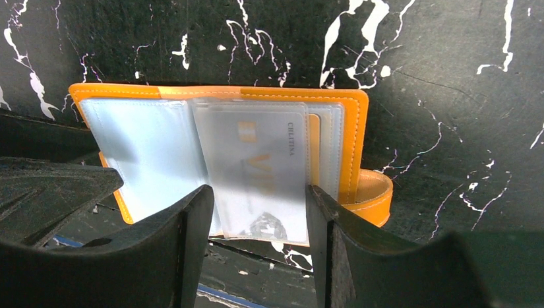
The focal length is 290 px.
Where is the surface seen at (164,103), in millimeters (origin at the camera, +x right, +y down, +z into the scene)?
(-54, -25, 143)

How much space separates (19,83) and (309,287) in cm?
23.4

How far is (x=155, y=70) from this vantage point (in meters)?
0.14

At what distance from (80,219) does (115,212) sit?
4.6 centimetres

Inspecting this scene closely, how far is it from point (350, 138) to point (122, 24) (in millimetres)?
119

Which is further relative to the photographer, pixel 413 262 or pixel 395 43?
pixel 395 43

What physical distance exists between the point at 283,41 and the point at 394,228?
0.12 metres

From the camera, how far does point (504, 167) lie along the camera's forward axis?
129mm

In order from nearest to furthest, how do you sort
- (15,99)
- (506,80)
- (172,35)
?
(506,80), (172,35), (15,99)

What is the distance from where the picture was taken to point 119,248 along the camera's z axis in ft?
0.22

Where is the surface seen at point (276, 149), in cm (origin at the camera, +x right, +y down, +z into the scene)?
(0.2, -0.2, 14.2)

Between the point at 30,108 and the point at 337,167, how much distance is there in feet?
0.63

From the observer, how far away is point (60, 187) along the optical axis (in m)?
0.13

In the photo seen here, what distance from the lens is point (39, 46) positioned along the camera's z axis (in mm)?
151

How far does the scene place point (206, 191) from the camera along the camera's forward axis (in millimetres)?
135

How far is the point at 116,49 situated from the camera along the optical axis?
0.14 m

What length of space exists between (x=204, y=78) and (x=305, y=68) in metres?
0.05

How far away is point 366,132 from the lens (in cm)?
13.5

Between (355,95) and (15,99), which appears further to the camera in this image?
(15,99)

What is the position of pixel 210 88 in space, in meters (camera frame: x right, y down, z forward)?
(-0.029, -0.032, 0.138)

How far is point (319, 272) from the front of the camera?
0.11m

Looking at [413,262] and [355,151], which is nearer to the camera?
[413,262]

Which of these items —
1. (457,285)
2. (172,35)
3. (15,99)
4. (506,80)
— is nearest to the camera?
(457,285)
